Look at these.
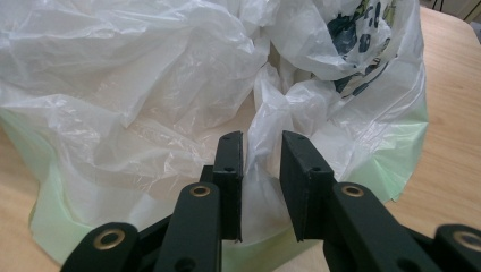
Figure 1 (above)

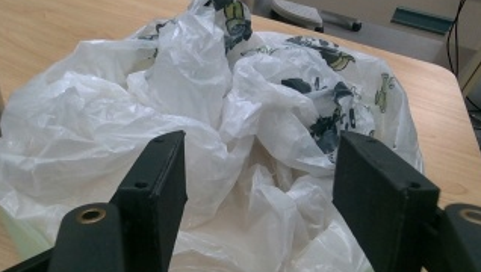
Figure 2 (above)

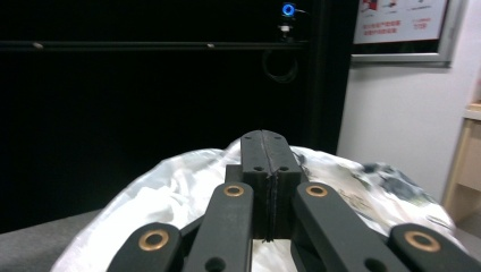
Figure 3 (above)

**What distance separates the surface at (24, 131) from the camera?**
101.8 centimetres

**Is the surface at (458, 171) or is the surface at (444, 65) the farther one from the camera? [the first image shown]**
the surface at (444, 65)

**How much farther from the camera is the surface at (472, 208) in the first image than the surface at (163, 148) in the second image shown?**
5.5 centimetres

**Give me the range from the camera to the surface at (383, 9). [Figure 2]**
131.2 centimetres

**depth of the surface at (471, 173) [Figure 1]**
16.0 centimetres

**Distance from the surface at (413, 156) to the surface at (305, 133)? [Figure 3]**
62.0 centimetres

